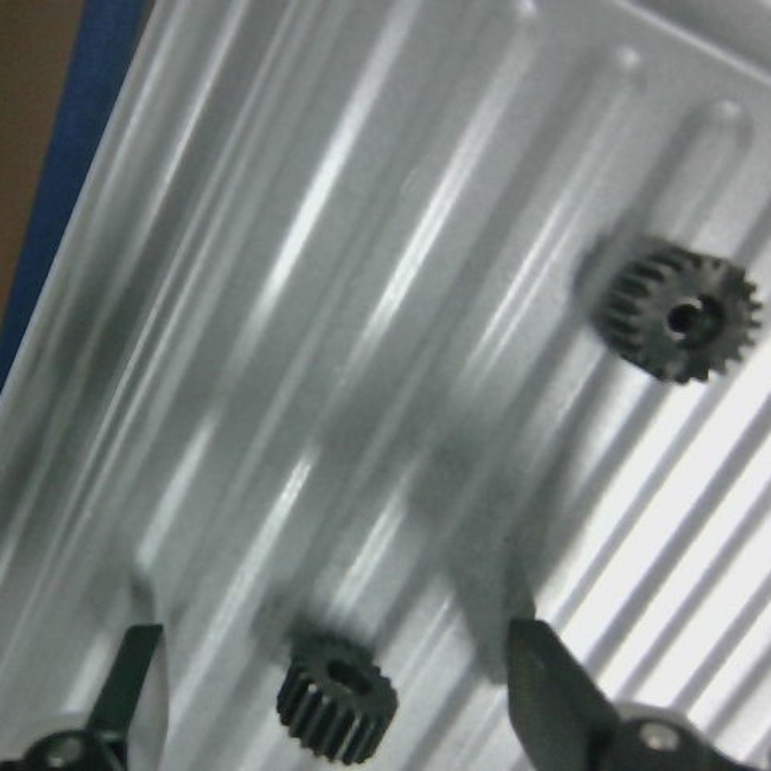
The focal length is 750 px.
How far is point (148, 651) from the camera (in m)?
0.138
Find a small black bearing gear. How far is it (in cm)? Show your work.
Position in the image: (334, 702)
Edge pixels: (284, 683), (390, 719)
Size in the image = √((390 - 284)² + (719 - 683)²) = 112 px
Real size ≈ 2.1 cm
Distance = focal length × real size / size in the image = 750 × 2.1 / 112 = 14.1 cm
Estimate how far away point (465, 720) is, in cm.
15.4
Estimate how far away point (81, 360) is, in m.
0.137
